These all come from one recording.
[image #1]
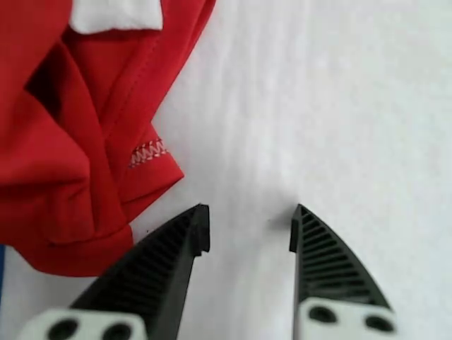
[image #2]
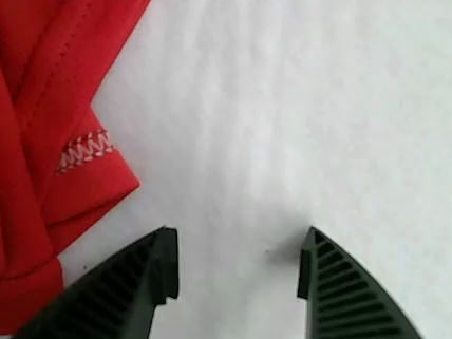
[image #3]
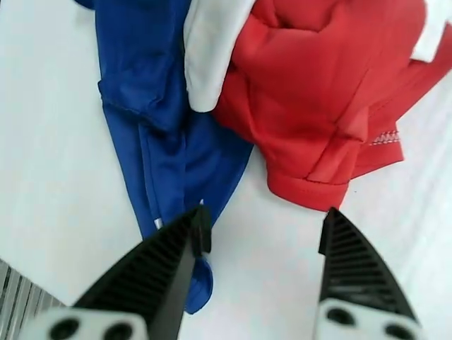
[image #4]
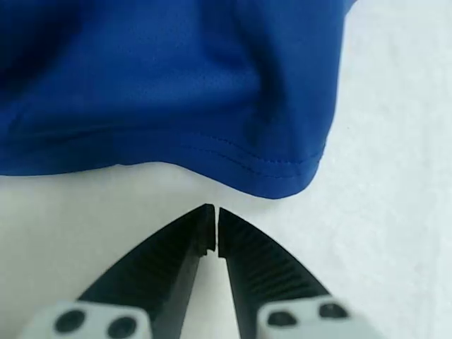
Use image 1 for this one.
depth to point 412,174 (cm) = 11.4
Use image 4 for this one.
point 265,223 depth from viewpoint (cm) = 13.7
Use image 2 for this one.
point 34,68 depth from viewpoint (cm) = 11.2
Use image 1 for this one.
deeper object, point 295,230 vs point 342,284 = point 295,230
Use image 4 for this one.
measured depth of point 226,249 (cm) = 11.4
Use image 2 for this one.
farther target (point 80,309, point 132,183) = point 132,183
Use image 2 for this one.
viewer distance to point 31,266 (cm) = 12.2
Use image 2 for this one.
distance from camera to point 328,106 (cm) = 12.0
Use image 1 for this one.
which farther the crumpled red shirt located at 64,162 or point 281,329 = point 281,329
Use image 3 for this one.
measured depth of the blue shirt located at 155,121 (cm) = 20.3
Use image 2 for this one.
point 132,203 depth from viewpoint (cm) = 13.0
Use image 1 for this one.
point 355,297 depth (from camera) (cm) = 7.7
